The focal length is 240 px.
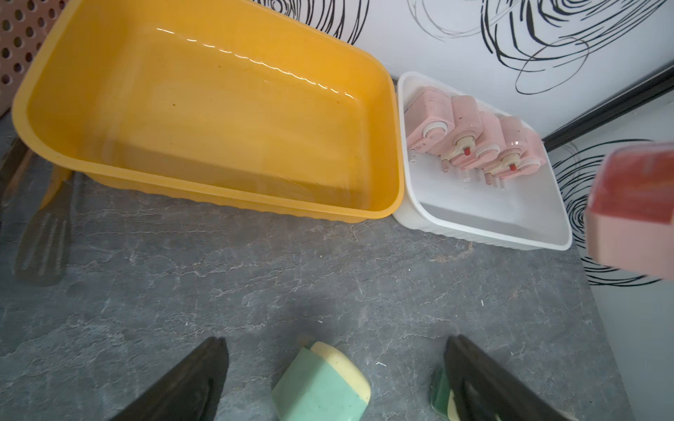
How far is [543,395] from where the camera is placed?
0.366 meters

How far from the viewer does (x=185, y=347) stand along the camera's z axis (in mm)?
223

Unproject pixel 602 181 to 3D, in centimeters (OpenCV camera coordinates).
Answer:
(16.9, -1.9, 14.8)

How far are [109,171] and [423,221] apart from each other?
0.317 meters

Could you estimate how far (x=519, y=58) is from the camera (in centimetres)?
47.4

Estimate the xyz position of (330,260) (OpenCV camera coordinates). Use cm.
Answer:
(-0.5, 5.7, 30.5)

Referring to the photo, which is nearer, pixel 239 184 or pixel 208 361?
pixel 208 361

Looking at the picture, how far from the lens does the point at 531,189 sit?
475 millimetres

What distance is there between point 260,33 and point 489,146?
0.387 metres

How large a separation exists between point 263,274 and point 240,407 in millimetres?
117

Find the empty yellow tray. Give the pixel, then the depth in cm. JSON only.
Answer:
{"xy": [219, 196], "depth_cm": 20.9}

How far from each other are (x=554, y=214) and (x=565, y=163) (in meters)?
0.324

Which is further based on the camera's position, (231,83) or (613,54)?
(613,54)

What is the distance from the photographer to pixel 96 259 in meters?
0.219

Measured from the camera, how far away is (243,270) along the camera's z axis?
0.862 feet

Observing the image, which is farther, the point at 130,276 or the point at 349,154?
the point at 349,154

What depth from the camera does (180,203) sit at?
0.851 ft

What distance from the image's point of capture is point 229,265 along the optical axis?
0.259 meters
